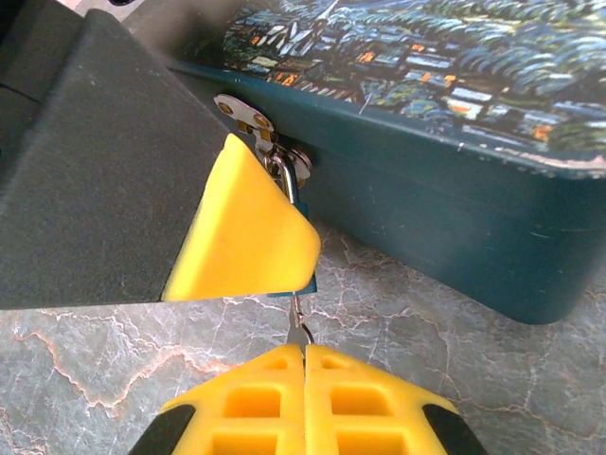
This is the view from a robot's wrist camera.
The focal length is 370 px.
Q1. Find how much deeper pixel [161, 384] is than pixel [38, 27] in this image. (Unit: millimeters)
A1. Roughly 100 millimetres.

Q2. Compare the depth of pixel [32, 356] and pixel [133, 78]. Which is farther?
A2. Pixel [32, 356] lies farther out.

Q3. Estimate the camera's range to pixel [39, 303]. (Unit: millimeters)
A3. That's 61 millimetres.

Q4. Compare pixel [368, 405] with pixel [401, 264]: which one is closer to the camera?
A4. I'd say pixel [368, 405].

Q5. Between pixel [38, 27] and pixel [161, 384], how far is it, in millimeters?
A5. 149 millimetres or so.

